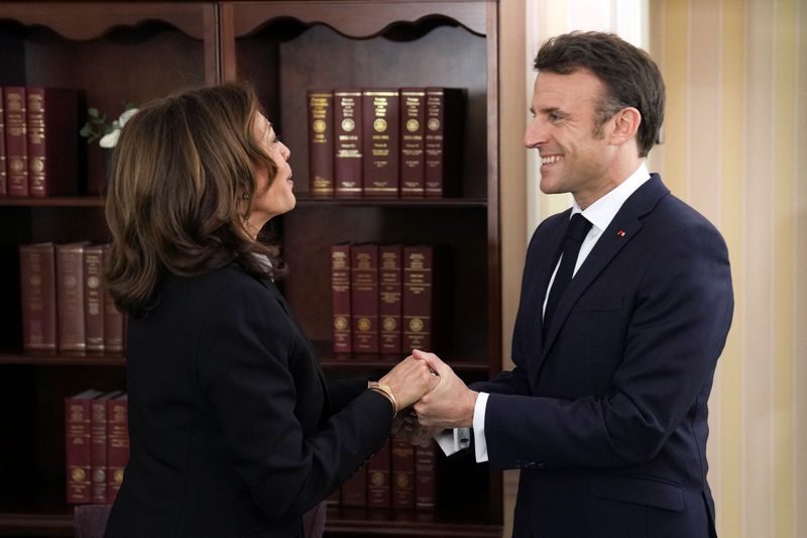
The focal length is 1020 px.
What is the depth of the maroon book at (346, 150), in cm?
308.8
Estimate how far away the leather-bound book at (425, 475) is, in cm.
319.1
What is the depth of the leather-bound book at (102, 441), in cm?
325.0
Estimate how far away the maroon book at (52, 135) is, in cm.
322.5
